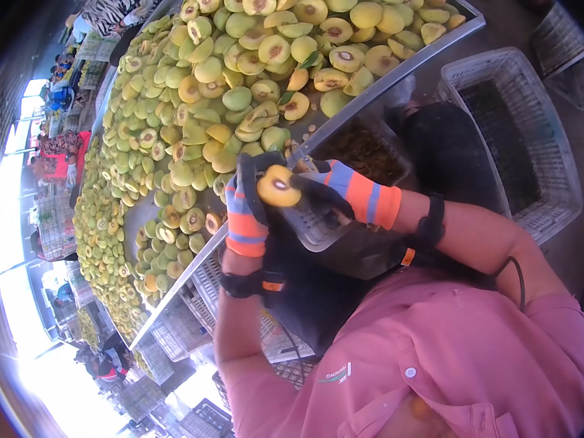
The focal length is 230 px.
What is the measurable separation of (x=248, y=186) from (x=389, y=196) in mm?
177

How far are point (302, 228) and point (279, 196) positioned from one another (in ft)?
1.09

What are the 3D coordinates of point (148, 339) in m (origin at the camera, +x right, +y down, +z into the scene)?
(-1.550, 1.233, 1.763)

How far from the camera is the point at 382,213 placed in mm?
272

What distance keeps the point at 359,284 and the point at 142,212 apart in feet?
2.56

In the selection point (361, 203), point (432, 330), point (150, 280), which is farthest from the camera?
point (150, 280)

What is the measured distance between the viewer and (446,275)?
0.28 meters

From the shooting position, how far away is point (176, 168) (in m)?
0.47

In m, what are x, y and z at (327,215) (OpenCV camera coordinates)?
(0.049, -0.005, 0.309)

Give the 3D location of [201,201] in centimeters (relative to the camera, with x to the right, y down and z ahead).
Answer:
(-25.1, -5.0, 58.4)

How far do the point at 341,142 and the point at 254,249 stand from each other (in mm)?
545

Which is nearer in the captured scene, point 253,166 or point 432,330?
point 432,330

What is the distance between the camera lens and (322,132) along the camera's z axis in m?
0.35

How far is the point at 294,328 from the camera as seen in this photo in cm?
40.7

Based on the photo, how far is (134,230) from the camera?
0.79m

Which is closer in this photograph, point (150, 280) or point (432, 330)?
point (432, 330)

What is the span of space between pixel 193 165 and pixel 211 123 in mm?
108

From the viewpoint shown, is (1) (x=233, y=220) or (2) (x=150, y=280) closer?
(1) (x=233, y=220)

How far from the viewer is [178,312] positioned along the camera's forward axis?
1152mm

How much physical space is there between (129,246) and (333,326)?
975mm

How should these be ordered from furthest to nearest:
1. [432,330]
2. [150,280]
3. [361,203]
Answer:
[150,280] > [361,203] > [432,330]

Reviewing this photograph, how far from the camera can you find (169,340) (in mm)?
1268

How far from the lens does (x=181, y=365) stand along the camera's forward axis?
5.980ft
